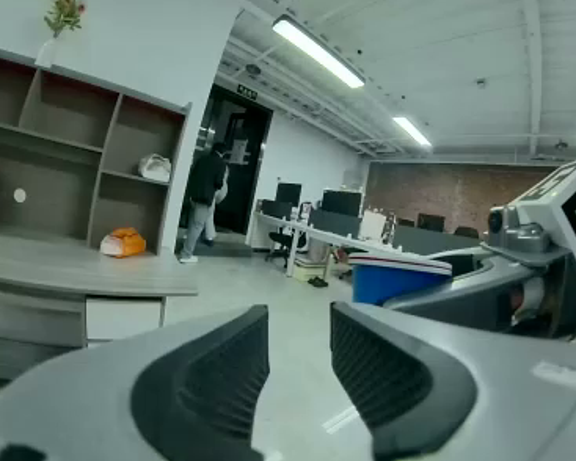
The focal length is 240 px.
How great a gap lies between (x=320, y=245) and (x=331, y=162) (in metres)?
2.31

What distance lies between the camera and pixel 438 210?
4.35m

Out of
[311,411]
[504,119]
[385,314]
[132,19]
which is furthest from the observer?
[504,119]

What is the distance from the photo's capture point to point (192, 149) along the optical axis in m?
0.96

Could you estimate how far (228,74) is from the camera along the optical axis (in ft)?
9.65

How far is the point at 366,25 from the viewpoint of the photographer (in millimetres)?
1708

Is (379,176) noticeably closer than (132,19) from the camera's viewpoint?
No

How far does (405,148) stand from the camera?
4.59 metres

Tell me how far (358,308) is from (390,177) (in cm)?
566.2

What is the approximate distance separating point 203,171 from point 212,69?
2162 millimetres

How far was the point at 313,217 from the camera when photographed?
10.151ft

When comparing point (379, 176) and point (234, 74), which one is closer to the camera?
point (234, 74)

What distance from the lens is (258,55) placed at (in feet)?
7.79

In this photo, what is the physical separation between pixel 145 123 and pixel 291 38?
1626 mm

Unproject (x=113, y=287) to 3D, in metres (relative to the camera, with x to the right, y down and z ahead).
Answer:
(-0.439, 0.157, 0.529)

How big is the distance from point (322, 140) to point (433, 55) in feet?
9.54

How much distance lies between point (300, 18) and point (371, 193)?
427.5 cm

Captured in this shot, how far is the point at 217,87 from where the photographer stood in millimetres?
3140

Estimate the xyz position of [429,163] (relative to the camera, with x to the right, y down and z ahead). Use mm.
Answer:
(3065, -1374, 4513)

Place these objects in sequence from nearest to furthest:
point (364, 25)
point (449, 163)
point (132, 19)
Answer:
point (132, 19)
point (364, 25)
point (449, 163)

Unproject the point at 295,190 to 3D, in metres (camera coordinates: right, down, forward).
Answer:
(0.123, -0.623, 3.650)

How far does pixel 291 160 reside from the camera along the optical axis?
14.008 ft

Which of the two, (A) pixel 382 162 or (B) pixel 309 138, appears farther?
(A) pixel 382 162
